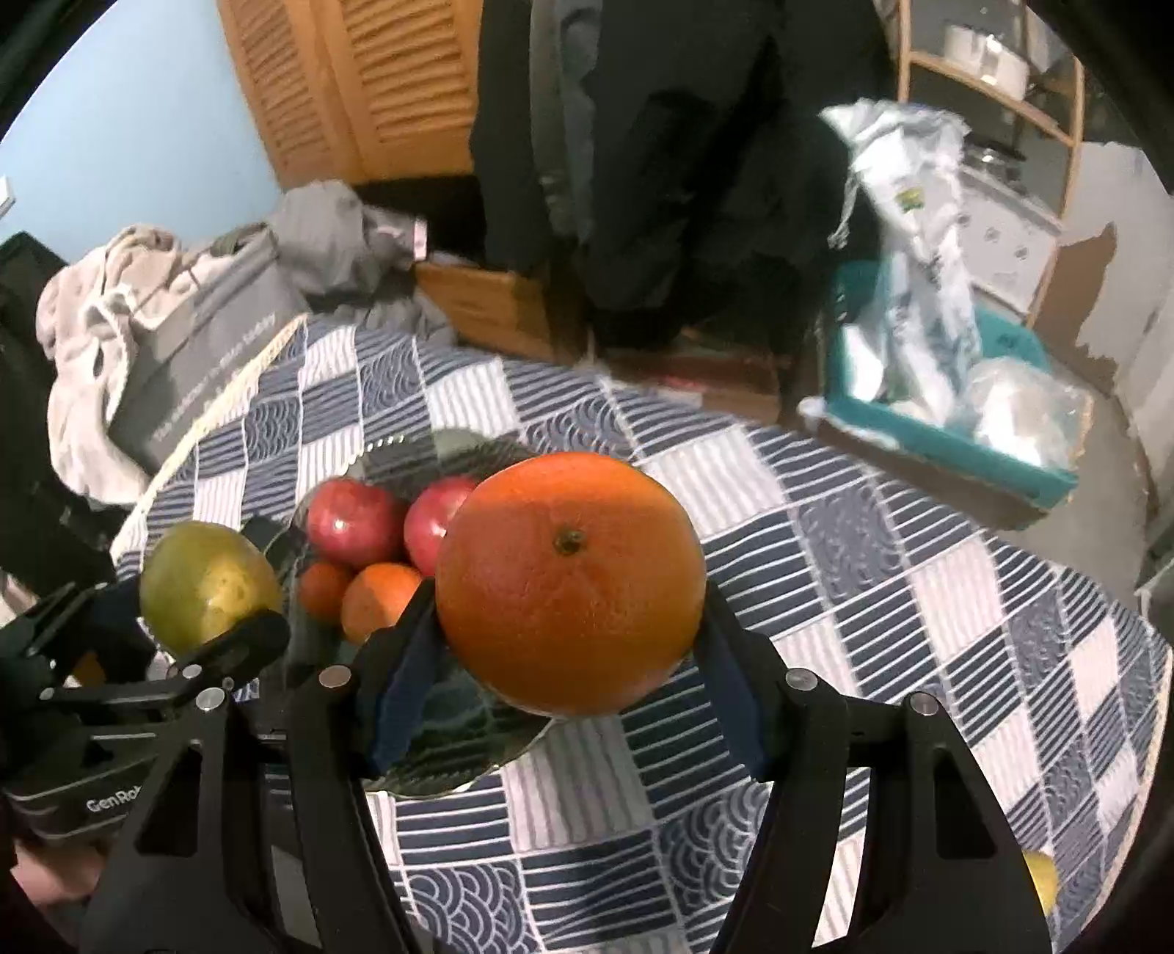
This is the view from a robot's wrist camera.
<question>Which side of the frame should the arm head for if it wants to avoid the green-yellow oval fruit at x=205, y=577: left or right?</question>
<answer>right</answer>
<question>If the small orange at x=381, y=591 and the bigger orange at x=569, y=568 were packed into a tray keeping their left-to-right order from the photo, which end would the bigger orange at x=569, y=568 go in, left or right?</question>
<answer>right</answer>
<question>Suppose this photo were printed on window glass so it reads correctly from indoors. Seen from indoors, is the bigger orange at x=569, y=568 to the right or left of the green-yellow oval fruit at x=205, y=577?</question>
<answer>right</answer>
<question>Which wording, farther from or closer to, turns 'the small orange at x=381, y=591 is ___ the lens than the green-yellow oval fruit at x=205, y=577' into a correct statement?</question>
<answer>farther from</answer>
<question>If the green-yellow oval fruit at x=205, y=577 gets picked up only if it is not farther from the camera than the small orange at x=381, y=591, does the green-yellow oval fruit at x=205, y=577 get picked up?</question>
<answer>yes</answer>
